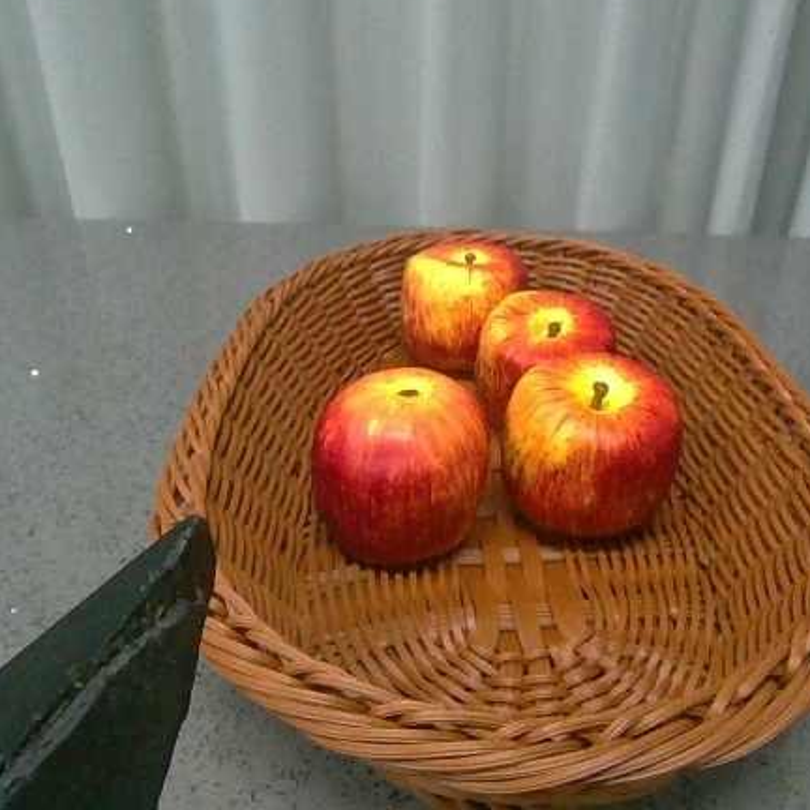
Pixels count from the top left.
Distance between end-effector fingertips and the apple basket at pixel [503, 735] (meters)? 0.088 m
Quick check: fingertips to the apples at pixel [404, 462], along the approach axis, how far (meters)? 0.128 m
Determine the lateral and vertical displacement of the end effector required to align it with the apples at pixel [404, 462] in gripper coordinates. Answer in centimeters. left: 2.3 cm and down: 8.5 cm
